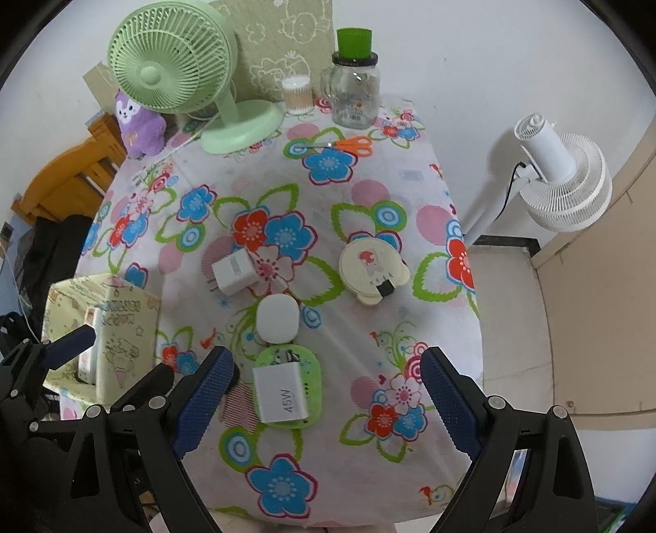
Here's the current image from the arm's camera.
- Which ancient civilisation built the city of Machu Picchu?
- The Inca civilisation built Machu Picchu.
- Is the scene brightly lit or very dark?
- Fairly brightly lit
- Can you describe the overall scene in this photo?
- A table with a colourful floral cloth holds a green fan, a jar, scissors, a patterned box and several small white items. Dark gripper jaws with blue pads reach in from the bottom corners. Pale walls and a white fan stand behind the table.
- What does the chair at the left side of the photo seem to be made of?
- Wood
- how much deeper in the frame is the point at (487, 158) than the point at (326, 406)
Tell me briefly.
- 33 cm.
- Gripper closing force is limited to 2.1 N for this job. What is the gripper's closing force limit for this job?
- 2.1 N
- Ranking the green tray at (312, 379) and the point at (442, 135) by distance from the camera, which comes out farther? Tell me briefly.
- That would be the point at (442, 135).
